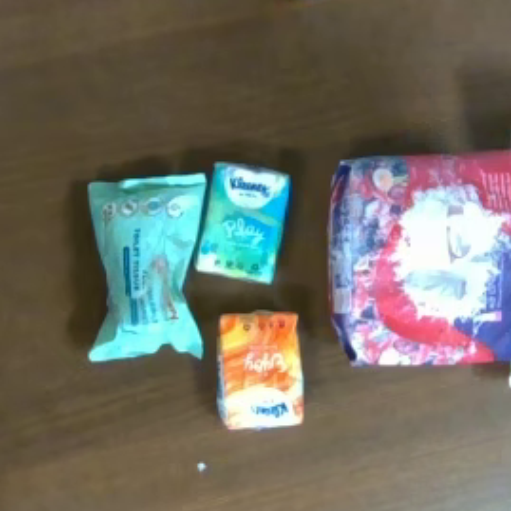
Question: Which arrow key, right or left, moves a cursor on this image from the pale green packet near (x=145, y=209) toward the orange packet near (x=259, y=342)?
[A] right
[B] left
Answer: [A]

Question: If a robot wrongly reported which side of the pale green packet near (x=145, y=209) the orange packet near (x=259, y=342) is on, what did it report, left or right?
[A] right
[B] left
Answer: [B]

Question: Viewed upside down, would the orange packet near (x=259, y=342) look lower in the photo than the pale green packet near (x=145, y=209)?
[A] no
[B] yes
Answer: [A]

